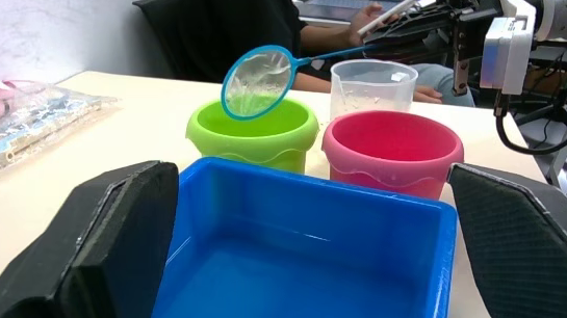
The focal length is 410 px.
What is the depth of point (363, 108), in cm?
36.7
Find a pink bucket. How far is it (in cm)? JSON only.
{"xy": [397, 152], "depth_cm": 36.4}
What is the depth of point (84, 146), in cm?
53.5
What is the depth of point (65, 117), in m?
0.563
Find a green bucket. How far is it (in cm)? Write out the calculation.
Pixel: (275, 139)
Edge pixels: (191, 118), (314, 140)
Size in the image = √((314 - 191)² + (140 - 118)²) = 125 px
Real size ≈ 10.6 cm
Distance = focal length · real size / size in the image = 410 · 10.6 / 125 = 34.8 cm
